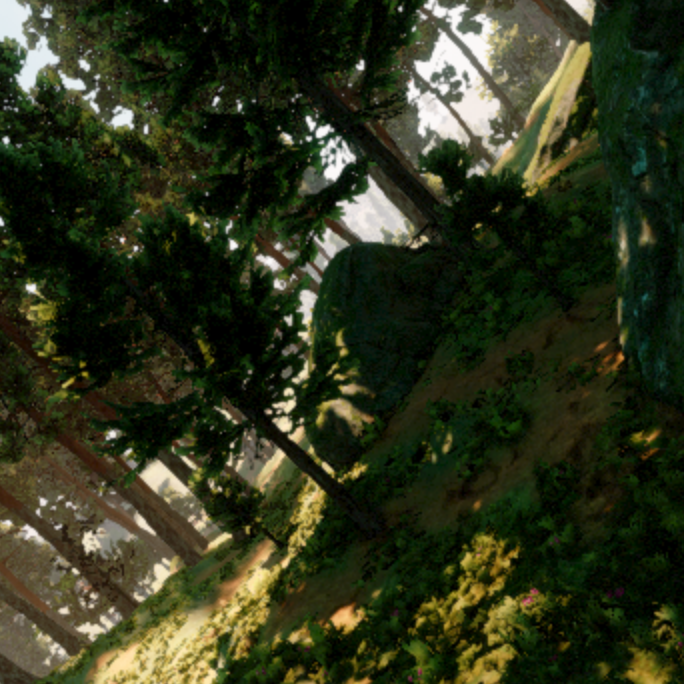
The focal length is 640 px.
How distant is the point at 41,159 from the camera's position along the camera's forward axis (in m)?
9.81

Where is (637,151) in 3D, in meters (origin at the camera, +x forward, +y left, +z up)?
(8.87, -3.78, 2.37)

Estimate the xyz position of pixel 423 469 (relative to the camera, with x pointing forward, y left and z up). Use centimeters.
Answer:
(1165, -148, -240)

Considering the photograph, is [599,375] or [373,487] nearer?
[599,375]

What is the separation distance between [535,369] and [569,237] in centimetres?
369

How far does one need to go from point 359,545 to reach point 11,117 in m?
20.0

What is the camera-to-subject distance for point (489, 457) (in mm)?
10234

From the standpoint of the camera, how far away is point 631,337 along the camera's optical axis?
8763mm

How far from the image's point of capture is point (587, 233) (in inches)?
515

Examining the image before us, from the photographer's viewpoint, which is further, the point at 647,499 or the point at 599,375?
the point at 599,375

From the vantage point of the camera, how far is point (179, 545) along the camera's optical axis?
33762 mm

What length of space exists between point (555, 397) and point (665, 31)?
4969mm

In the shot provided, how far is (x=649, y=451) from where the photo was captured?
7080 mm

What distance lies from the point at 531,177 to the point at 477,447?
18.8 meters

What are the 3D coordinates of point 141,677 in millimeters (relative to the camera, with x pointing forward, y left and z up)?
(18649, 6331, -10597)

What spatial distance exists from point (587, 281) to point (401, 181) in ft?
18.3

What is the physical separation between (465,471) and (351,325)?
617cm

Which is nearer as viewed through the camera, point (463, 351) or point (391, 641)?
point (391, 641)

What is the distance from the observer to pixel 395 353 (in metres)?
15.5

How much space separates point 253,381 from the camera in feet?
30.7

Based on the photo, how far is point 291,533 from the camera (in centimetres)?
1894

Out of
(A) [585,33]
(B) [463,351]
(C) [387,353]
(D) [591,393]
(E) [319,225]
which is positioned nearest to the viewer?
(D) [591,393]

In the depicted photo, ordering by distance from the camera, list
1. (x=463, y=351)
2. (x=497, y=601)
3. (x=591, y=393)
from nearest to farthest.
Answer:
(x=497, y=601)
(x=591, y=393)
(x=463, y=351)
